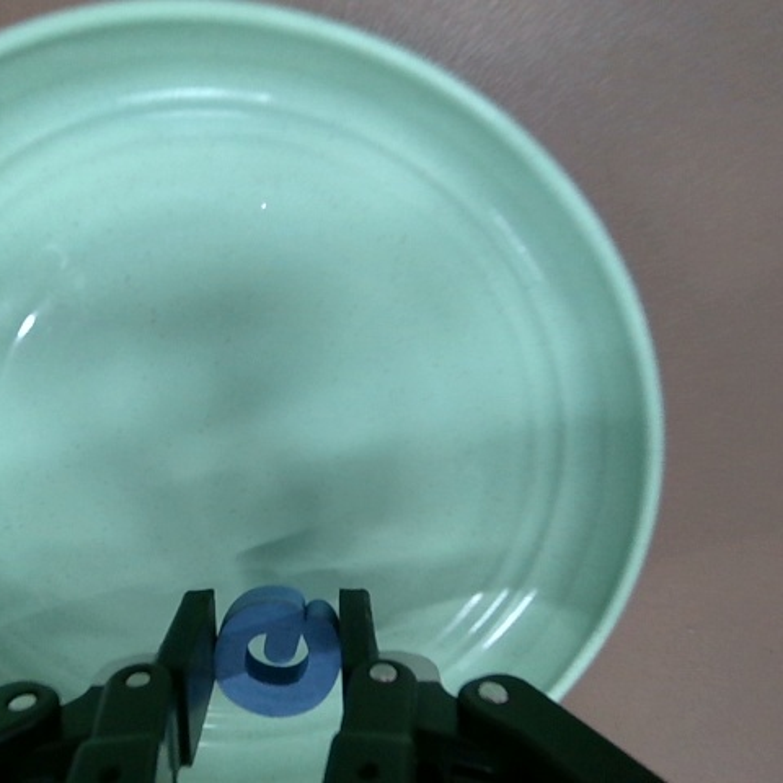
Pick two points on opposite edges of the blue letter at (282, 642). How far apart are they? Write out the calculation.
Actual size: about 3.0 cm
Edges: (256, 714), (301, 593)
Size in the image = sqrt((301 - 256)^2 + (714 - 593)^2) = 129 px
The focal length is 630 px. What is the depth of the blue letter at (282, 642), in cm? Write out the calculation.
Distance from the camera = focal length * actual size / size in the image = 630 * 3.0 / 129 = 14.7 cm
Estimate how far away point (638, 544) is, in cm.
14.1
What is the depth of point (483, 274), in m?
0.14
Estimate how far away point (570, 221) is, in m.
0.12
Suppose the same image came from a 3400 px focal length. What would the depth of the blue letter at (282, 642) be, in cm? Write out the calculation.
Distance from the camera = focal length * actual size / size in the image = 3400 * 3.0 / 129 = 79.1 cm
